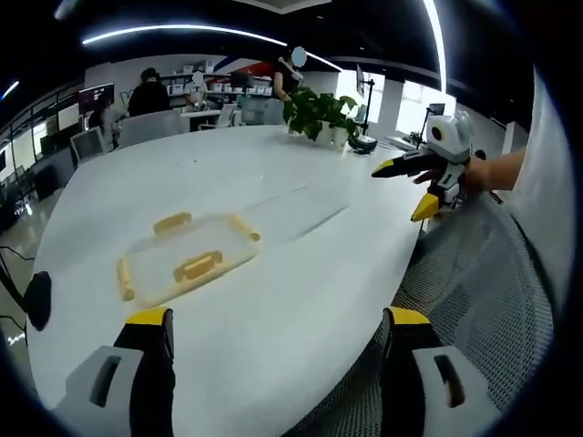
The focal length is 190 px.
### which is nearer, the surface at (229,118) or the surface at (209,167)
Use a full sentence.
Of the two, the surface at (229,118) and the surface at (209,167), the one nearest the camera is the surface at (209,167).

### The surface at (242,103) is how far from the camera? Use a full sentence.
The distance between the lens and the surface at (242,103) is 236.6 cm.

### Where along the depth axis is the surface at (234,228), counting from the camera? Tell me briefly.
The scene depth at the surface at (234,228) is 28.7 cm.

### Tell me how far into the scene the surface at (342,84) sits, measured from the camera. Use a full sentence.
The surface at (342,84) has a depth from the camera of 464.8 cm.

### dist the surface at (342,84) to the surface at (234,228)? Use a full sentence.
Going straight from the surface at (342,84) to the surface at (234,228) covers 631.7 cm.

### Checking: how far is the surface at (144,188) from my camera right now? Use a full sentence.
Relative to the camera, the surface at (144,188) sits at a depth of 36.7 cm.

### is the surface at (362,203) closer than 30 cm to the camera
No

### need distance the surface at (242,103) to the surface at (229,118)
Use a full sentence.
The 3D distance between the surface at (242,103) and the surface at (229,118) comes to 32.1 cm.

